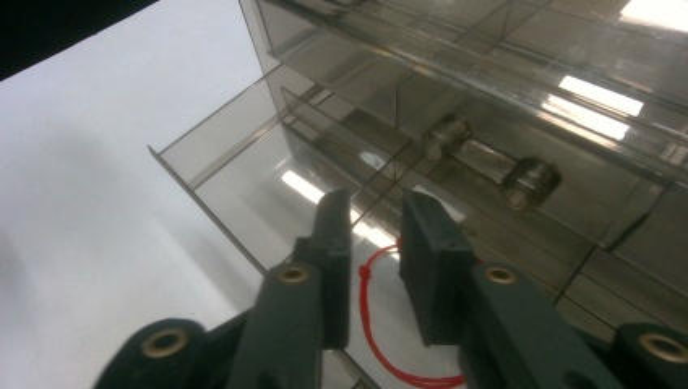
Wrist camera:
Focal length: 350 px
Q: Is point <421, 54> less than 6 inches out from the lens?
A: yes
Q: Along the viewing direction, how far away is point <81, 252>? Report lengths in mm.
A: approximately 199 millimetres
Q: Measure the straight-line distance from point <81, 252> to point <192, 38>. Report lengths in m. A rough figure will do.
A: approximately 0.21 metres
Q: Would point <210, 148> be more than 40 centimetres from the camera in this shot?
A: no
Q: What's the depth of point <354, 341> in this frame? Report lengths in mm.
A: approximately 155 millimetres
